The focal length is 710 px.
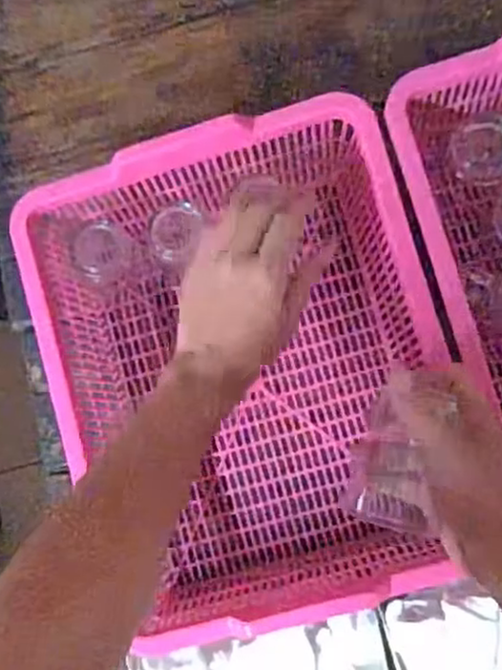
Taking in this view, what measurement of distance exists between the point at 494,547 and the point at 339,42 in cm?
52.3

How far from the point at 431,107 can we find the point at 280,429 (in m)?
0.292

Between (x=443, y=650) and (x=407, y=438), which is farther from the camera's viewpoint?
(x=443, y=650)

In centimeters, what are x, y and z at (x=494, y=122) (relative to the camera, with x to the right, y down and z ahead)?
(19.1, -16.4, 58.1)

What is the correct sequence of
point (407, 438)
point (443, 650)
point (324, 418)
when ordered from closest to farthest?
point (407, 438) < point (443, 650) < point (324, 418)

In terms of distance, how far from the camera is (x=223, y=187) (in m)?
0.609

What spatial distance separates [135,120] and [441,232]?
33.5 cm

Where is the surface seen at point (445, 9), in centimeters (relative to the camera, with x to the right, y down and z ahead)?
(19.1, -31.8, 74.0)

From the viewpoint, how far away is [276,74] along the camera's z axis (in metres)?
0.737

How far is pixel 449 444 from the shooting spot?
46.9 cm

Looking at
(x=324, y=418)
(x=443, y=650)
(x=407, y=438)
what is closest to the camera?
(x=407, y=438)

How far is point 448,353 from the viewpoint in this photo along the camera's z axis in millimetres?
540

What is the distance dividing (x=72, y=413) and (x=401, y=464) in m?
0.265

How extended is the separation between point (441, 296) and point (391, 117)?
14.7cm

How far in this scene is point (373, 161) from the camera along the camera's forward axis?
1.907 ft

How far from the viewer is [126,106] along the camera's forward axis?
72.8 centimetres

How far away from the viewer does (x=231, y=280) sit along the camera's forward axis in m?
0.487

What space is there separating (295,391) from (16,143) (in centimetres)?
36.7

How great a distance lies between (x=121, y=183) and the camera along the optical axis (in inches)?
23.60

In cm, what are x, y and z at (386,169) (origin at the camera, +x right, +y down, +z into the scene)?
(10.7, -12.8, 57.8)

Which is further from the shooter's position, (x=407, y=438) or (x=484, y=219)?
(x=484, y=219)

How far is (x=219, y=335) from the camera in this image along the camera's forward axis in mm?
484

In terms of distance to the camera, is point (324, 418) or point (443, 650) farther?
point (324, 418)
